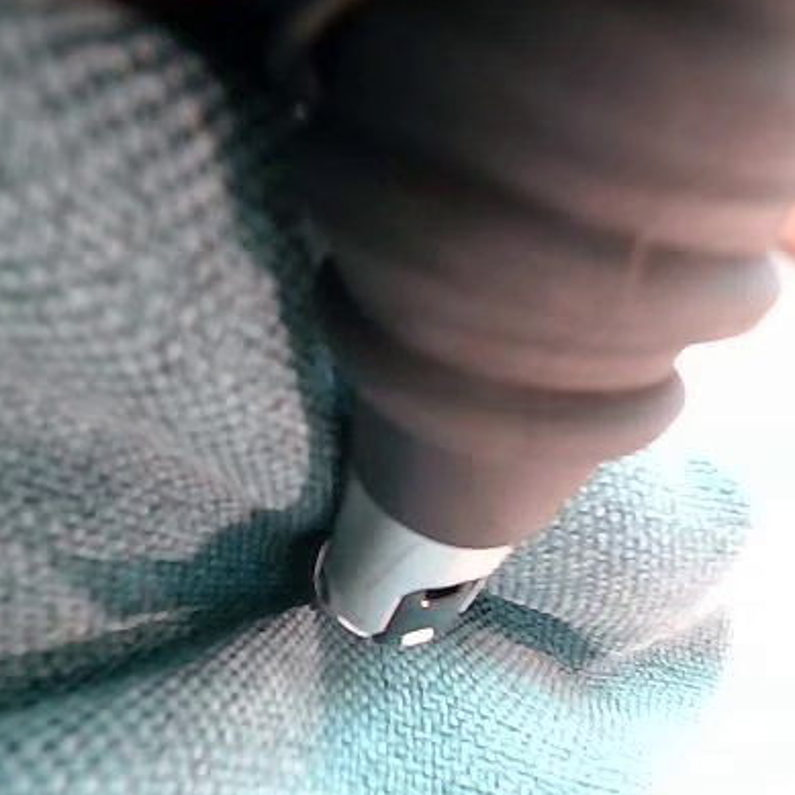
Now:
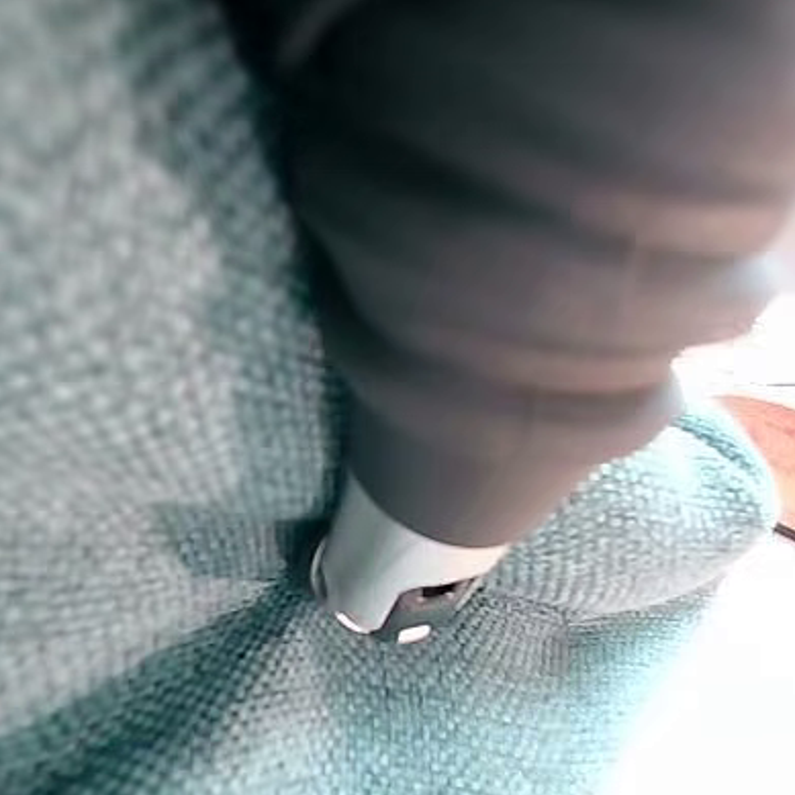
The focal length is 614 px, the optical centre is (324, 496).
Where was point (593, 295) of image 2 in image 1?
moved
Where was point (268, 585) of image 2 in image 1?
moved
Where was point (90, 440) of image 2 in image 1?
moved
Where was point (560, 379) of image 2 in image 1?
moved
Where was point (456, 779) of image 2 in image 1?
moved
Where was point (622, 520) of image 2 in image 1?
moved
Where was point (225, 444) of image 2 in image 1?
moved
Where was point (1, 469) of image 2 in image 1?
moved
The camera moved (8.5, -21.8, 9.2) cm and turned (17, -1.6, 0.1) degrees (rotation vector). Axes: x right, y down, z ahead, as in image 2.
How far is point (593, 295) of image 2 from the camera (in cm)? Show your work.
In image 1: it moved, so can't triangulate
Depth: about 5.7 cm
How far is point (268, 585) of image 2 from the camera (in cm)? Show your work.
In image 1: it moved, so can't triangulate
Depth: about 9.6 cm
